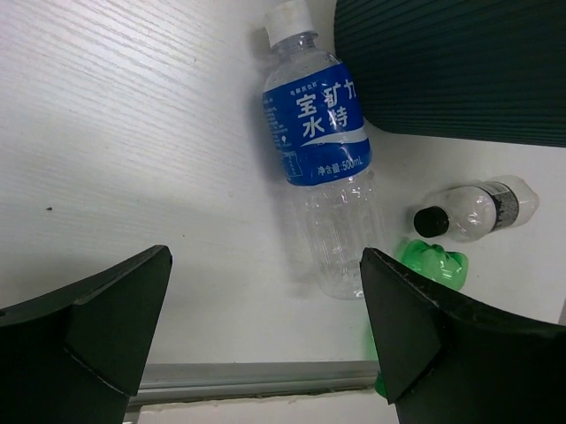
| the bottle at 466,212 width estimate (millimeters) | 53 |
